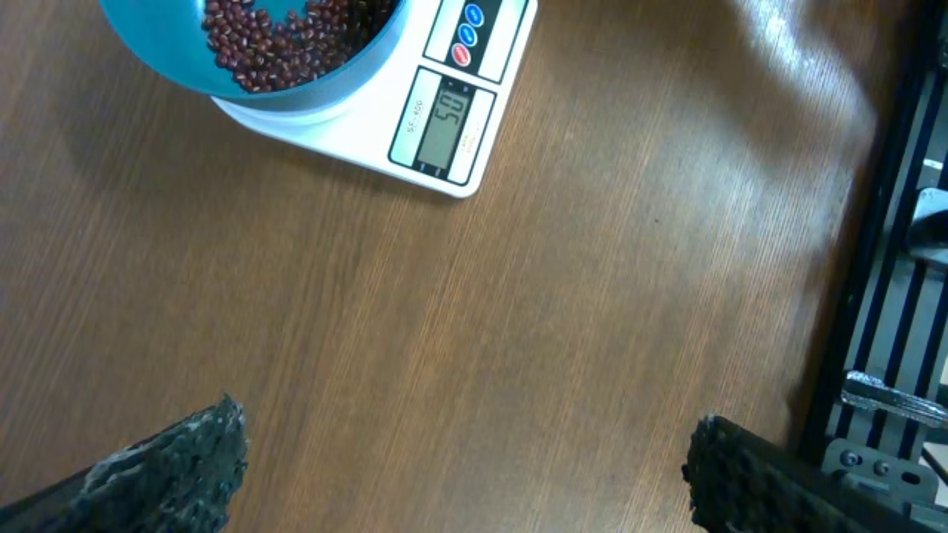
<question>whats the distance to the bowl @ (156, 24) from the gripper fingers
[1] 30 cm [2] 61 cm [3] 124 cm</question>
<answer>[1] 30 cm</answer>
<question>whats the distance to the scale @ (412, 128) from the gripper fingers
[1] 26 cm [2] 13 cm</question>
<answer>[1] 26 cm</answer>
